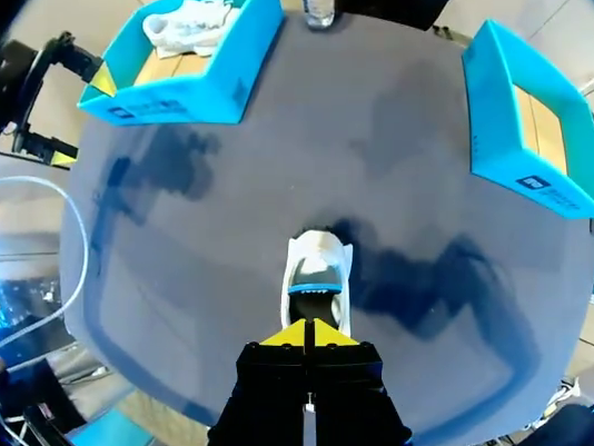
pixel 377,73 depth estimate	13.6 inches
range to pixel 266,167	14.2 inches
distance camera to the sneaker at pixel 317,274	9.8 inches
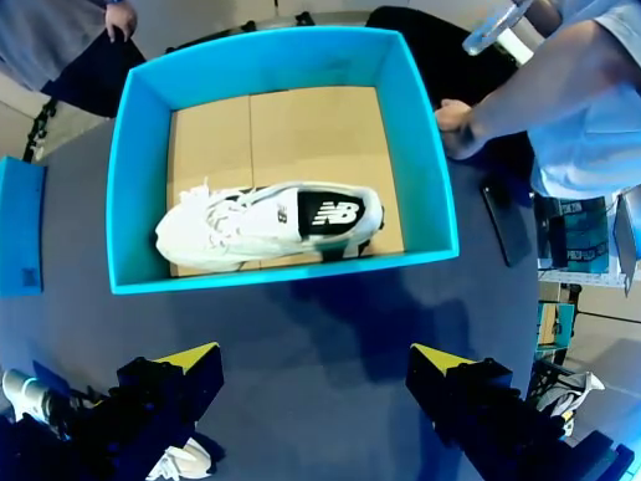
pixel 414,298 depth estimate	14.8 inches
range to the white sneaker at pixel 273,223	10.2 inches
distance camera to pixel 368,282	14.6 inches
